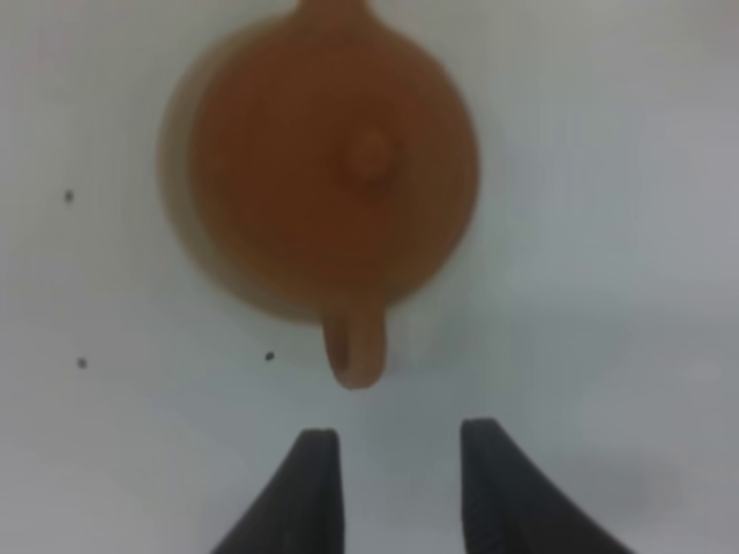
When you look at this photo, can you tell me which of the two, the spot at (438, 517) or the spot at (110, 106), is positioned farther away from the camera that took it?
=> It's the spot at (438, 517).
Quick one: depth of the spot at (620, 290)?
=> Roughly 28.7 cm from the viewpoint.
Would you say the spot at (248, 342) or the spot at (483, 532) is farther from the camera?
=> The spot at (248, 342) is the farther one.
